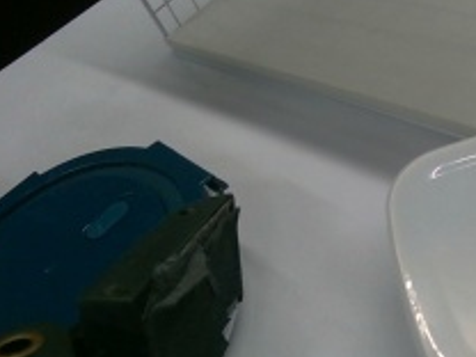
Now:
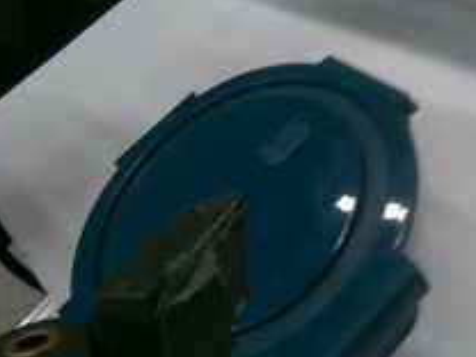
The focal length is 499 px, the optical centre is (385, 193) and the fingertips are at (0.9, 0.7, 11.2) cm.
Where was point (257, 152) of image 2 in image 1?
[81, 227]
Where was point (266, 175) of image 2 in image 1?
[87, 247]
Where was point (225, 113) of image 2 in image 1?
[58, 192]
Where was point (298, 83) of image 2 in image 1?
[126, 165]
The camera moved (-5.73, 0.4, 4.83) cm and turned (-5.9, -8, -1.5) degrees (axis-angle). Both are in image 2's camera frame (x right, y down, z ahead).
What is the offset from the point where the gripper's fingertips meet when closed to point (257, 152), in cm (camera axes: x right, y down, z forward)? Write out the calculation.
Same point in image 1: (81, 227)
Lens distortion: small
With the camera's turn undone = (81, 227) rotated by (5.9, 8, 1.5) degrees = (170, 168)
Shift in x = 170 − 257 = -87 px
Pixels from centre = 170 − 385 = -215 px
Depth = (focal length × move right − pixels from centre × move ahead) / shift = (499 × (-5.73) − (-215) × 4.83) / (-87) = (-2859.27 − (-1038.45)) / (-87) = -1820.82 / (-87) = 20.9 cm
Right of the camera = (x − centre x) × depth / focal length = (257 − 385) × 20.9 / 499 = -5.4 cm
Down from the camera = (y − centre y) × depth / focal length = (152 − 193) × 20.9 / 499 = -1.7 cm
Offset = (right, down, depth) − fingertips = (-5.4, -1.7, 20.9) − (0.9, 0.7, 11.2) = (-6.3, -2.4, 9.7) cm
Between the fingers? no
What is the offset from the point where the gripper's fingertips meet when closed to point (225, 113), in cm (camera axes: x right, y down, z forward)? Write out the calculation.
Same point in image 1: (58, 192)
Lens distortion: small
With the camera's turn undone = (58, 192) rotated by (5.9, 8, 1.5) degrees = (149, 135)
Shift in x = 149 − 225 = -76 px
Pixels from centre = 149 − 385 = -236 px
Depth = (focal length × move right − pixels from centre × move ahead) / shift = (499 × (-5.73) − (-236) × 4.83) / (-76) = (-2859.27 − (-1139.88)) / (-76) = -1719.39 / (-76) = 22.6 cm
Right of the camera = (x − centre x) × depth / focal length = (225 − 385) × 22.6 / 499 = -7.2 cm
Down from the camera = (y − centre y) × depth / focal length = (113 − 193) × 22.6 / 499 = -3.6 cm
Offset = (right, down, depth) − fingertips = (-7.2, -3.6, 22.6) − (0.9, 0.7, 11.2) = (-8.1, -4.3, 11.4) cm
Between the fingers? no
